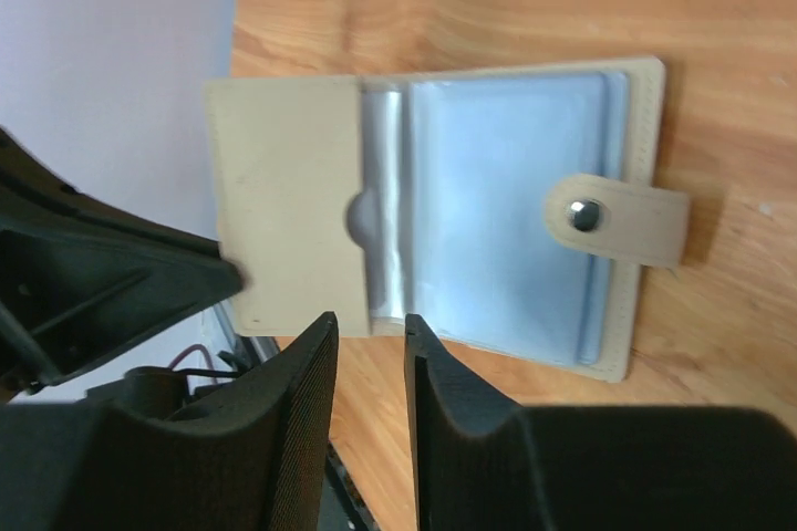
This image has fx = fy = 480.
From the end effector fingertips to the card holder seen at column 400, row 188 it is 5.8 centimeters.
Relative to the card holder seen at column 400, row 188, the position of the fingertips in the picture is lower.
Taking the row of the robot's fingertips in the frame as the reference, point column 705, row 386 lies below it.
